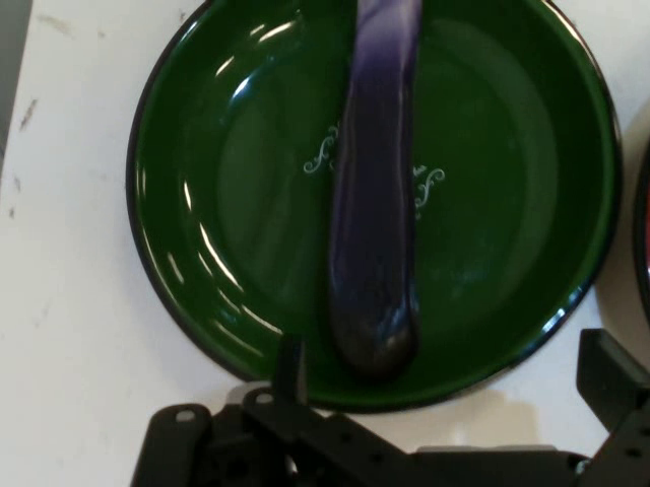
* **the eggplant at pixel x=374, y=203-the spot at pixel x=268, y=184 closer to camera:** eggplant at pixel x=374, y=203
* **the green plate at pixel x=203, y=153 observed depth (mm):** 317
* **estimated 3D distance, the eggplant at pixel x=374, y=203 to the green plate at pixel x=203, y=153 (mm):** 101
